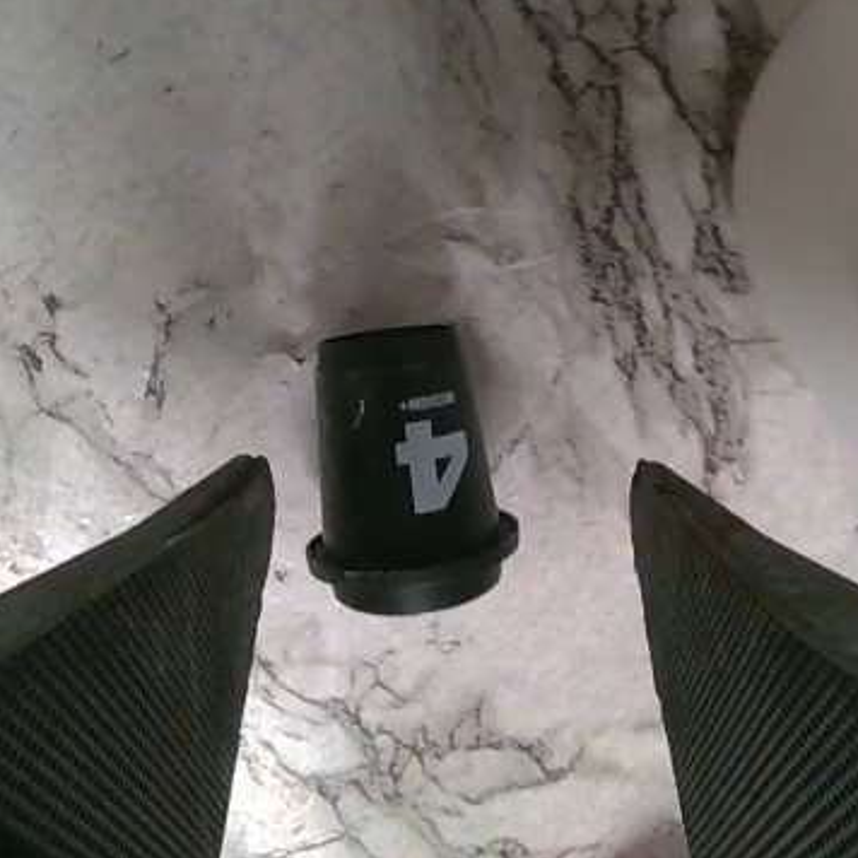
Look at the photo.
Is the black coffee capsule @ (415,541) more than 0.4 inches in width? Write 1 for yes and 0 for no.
1

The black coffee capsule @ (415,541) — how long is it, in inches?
About 1.8 inches

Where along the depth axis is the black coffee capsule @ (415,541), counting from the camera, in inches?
About 5.8 inches

